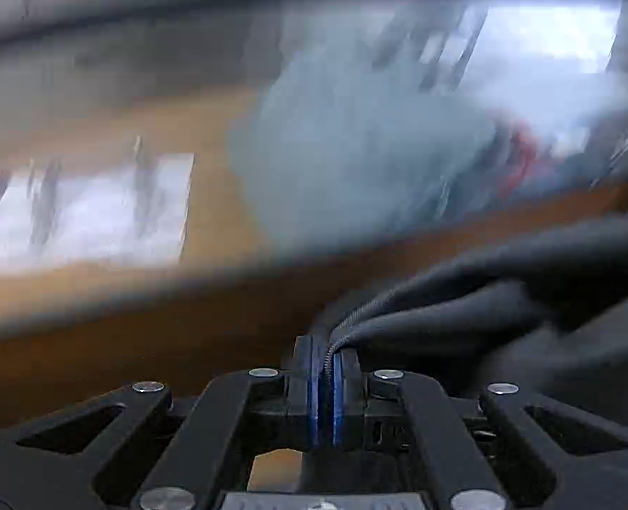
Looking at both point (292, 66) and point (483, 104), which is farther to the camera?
point (483, 104)

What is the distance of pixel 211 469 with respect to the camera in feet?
0.221

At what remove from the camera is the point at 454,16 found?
0.325 metres

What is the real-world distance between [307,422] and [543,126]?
16.62 inches

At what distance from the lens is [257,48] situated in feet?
0.977

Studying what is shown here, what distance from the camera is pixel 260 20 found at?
28.5cm

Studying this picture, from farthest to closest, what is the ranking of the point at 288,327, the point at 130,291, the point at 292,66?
the point at 288,327, the point at 130,291, the point at 292,66

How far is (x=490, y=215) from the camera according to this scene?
0.467m

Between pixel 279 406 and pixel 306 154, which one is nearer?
pixel 279 406

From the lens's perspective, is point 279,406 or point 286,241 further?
point 286,241

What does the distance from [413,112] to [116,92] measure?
0.684ft

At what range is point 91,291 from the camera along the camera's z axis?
373 millimetres

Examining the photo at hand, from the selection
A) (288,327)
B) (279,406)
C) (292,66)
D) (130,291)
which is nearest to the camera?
(279,406)

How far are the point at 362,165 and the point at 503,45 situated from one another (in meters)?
0.142

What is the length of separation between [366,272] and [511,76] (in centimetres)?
20.3

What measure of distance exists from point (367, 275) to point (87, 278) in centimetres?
23.0

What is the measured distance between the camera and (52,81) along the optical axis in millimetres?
267

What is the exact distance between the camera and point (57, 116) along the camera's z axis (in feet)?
0.924

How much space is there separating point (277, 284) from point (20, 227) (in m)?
0.202

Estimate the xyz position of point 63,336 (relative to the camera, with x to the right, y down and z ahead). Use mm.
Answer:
(-196, 66, 380)

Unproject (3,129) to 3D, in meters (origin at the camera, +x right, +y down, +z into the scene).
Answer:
(-0.188, -0.072, 0.274)

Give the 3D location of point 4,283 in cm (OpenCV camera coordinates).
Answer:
(-22.8, 2.4, 34.3)

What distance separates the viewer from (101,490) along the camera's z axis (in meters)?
0.065
